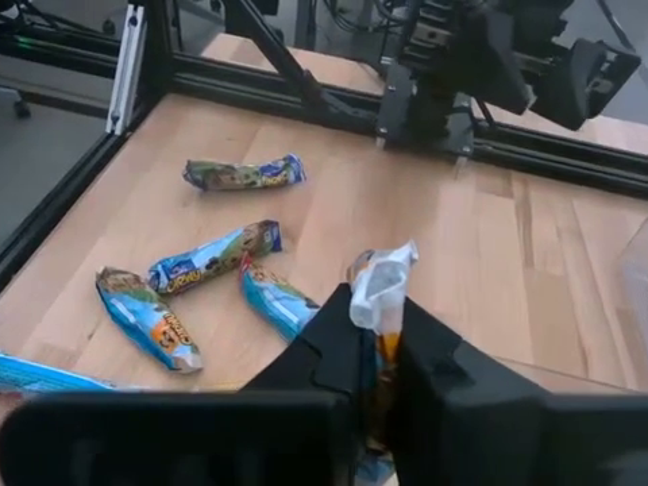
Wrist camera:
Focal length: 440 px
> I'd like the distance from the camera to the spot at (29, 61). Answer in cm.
59.4 cm
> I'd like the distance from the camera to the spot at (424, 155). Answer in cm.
56.4 cm
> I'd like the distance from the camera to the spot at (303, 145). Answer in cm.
54.8 cm
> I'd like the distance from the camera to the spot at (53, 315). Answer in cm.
36.2 cm
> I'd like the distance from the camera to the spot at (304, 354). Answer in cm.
7.1 cm
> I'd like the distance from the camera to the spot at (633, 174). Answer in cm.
57.7 cm
